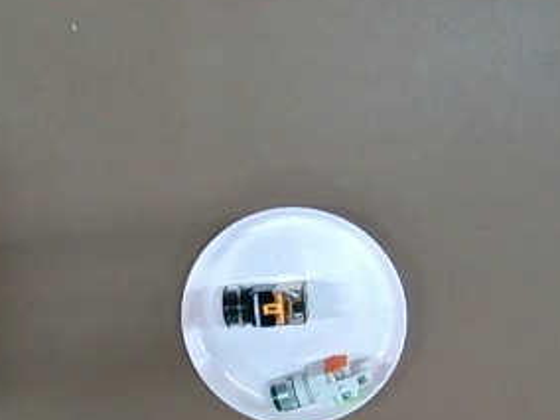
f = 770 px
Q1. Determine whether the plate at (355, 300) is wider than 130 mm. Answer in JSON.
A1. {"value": true}

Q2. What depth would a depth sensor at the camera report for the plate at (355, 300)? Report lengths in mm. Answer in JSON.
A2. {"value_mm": 633}

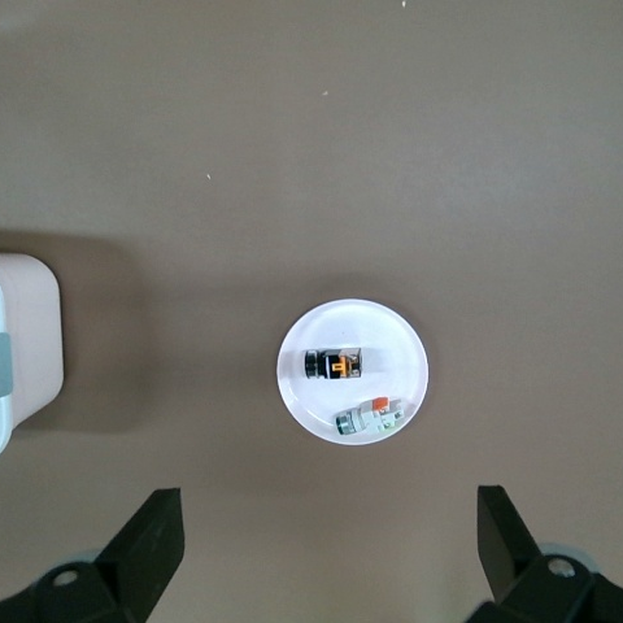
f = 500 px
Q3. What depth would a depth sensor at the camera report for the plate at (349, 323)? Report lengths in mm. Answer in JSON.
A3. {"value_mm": 617}

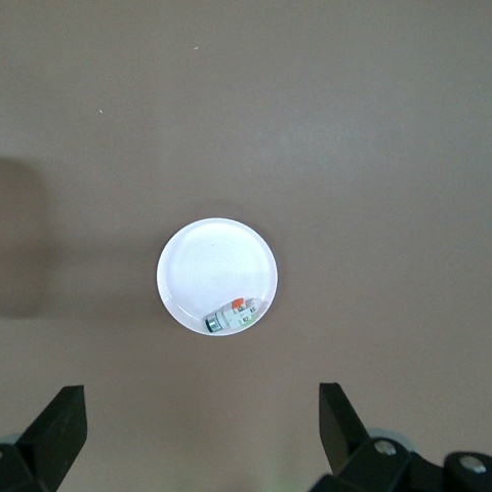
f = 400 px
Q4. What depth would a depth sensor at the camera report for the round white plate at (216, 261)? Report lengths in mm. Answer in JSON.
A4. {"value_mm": 618}

